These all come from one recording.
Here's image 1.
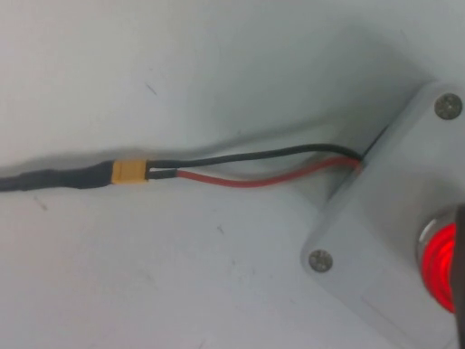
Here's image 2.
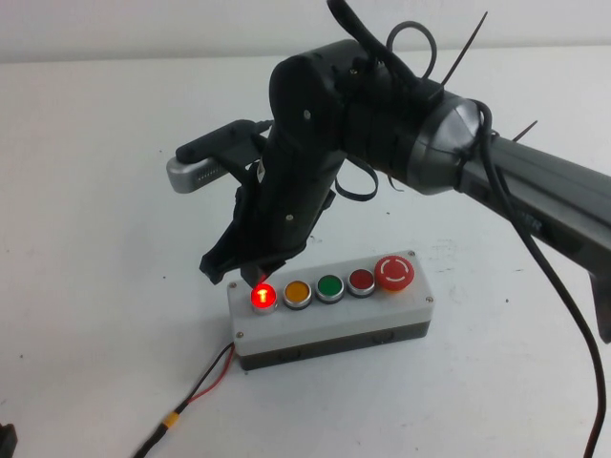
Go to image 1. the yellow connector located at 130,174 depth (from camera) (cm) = 25
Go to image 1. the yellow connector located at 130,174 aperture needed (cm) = 1
